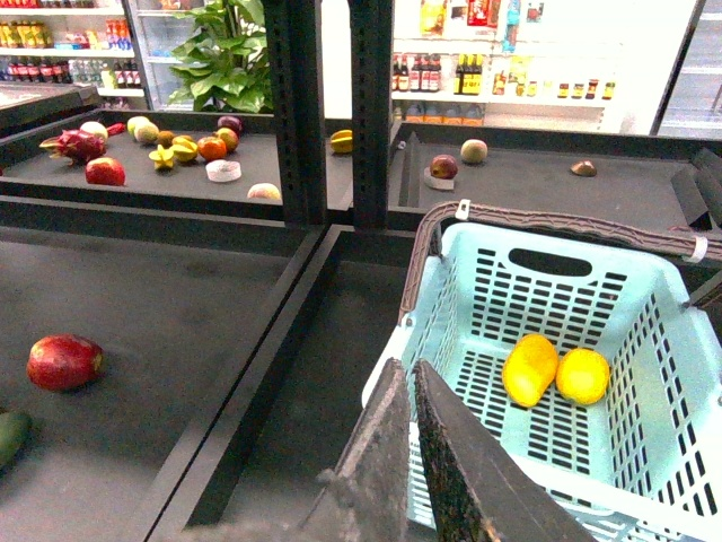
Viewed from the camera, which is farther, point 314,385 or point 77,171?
point 77,171

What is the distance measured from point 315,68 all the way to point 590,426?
69.5cm

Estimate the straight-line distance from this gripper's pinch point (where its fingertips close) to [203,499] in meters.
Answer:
0.427

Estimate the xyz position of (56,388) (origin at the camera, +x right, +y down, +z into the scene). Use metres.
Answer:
(-0.410, 0.151, 0.604)

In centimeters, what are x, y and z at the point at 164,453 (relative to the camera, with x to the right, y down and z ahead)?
(-23.5, 21.1, 53.6)

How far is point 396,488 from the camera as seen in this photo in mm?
62

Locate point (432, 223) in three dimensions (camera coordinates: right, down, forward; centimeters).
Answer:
(7.1, -5.3, 44.3)

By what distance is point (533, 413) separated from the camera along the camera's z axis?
57.8 cm

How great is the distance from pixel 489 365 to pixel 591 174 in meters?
0.972

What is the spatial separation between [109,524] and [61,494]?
0.258 feet

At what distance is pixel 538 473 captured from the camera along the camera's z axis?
0.329m

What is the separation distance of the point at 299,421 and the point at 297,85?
0.566 m

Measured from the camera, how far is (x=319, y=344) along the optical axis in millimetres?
701

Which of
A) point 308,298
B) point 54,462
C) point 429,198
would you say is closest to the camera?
point 54,462

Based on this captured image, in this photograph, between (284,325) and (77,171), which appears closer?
(284,325)

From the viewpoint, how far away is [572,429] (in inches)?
22.01

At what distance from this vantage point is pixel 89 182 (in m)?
1.207

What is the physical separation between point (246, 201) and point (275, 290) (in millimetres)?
318

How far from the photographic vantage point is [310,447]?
54.1 cm

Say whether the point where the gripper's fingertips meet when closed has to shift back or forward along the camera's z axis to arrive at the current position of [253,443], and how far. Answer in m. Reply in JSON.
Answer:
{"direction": "forward", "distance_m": 0.439}

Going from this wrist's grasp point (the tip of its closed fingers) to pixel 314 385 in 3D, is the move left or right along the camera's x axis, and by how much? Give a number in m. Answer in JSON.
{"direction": "left", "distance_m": 0.074}

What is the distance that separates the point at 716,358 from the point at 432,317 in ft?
0.878

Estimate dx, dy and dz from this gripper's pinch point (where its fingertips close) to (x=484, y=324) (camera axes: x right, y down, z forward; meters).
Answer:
(0.178, 0.053, 0.579)

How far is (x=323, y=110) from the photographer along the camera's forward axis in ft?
2.736

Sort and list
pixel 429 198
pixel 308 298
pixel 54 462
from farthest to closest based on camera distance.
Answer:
pixel 429 198
pixel 308 298
pixel 54 462

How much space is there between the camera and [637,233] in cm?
38.3
